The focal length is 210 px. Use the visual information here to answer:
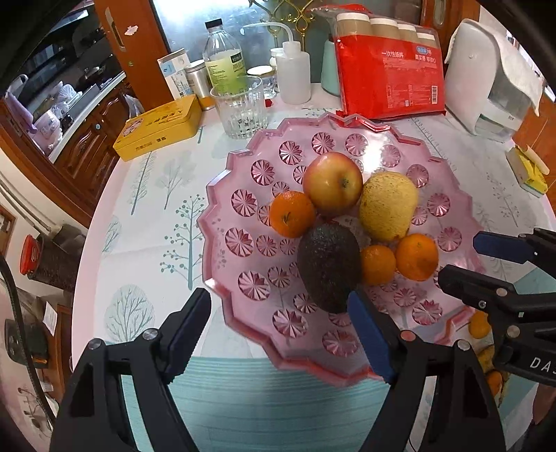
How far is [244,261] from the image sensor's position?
0.603 feet

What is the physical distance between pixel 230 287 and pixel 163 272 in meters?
0.13

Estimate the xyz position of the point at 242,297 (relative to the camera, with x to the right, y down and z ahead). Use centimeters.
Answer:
(-2.6, 4.7, 15.8)

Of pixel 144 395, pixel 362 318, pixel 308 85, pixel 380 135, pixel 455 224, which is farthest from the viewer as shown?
pixel 308 85

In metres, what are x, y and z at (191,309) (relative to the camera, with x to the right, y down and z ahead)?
(-0.039, 0.034, 0.090)

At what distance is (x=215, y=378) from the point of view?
17.7 centimetres

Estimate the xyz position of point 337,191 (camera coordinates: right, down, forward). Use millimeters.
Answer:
(58, -42, 195)

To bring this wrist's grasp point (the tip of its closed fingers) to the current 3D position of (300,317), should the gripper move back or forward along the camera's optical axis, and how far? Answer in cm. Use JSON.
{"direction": "forward", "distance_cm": 3.5}

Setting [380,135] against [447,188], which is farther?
[380,135]

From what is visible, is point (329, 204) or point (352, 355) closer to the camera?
point (352, 355)

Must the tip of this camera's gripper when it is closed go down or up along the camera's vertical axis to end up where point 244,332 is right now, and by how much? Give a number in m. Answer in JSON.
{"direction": "down", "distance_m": 0.031}

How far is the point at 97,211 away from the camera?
30.3 centimetres

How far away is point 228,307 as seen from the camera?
14.3cm

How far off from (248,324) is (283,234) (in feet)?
0.31

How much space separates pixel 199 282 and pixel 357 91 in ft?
1.16

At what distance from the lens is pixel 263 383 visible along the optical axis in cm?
17.3

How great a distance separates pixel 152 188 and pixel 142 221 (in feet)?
0.20

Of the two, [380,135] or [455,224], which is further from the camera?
[380,135]

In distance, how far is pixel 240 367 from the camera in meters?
0.18

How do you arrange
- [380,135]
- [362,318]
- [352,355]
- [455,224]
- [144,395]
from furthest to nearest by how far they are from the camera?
[380,135] > [455,224] > [352,355] > [362,318] > [144,395]

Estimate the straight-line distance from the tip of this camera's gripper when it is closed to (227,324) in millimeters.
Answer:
42

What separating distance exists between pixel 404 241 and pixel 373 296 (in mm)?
61

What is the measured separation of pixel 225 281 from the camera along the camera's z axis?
0.16m

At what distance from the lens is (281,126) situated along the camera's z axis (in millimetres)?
228

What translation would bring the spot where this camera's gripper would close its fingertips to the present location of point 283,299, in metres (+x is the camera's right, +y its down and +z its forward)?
(0.006, 0.019, 0.046)

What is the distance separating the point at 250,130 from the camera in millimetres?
317

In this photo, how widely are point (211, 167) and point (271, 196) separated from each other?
0.13 metres
